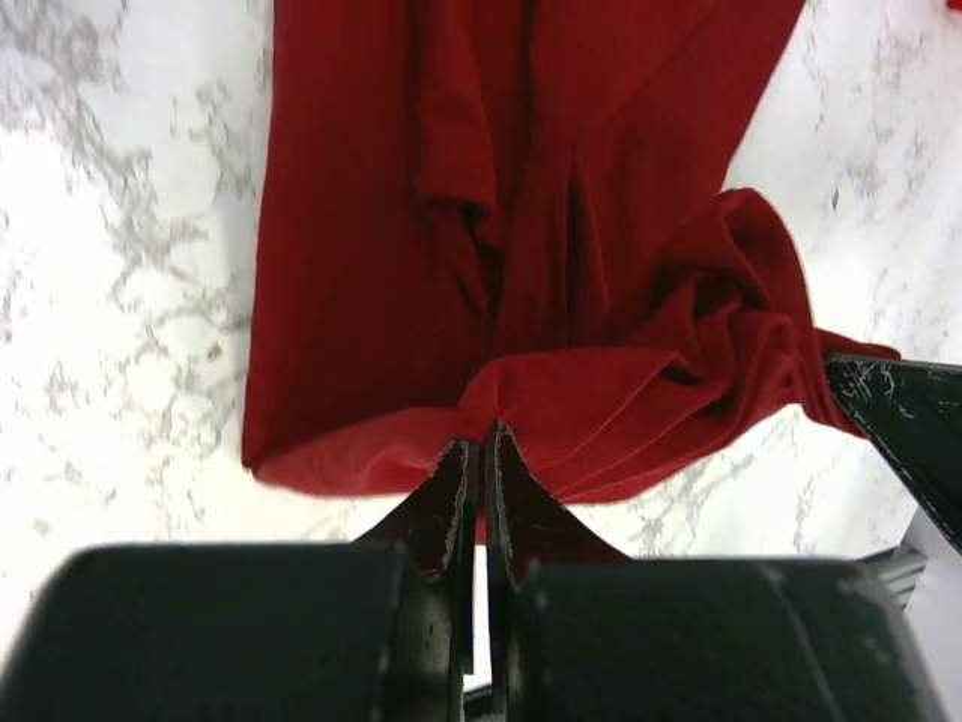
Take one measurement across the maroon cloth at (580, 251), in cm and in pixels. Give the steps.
Physical span ≈ 20.6 cm
Edge pixels: (259, 251), (794, 251)
Apparent span = 794 − 259 = 535 px
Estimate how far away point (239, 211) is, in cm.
23.8
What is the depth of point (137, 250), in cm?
22.9
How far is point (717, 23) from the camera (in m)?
0.276
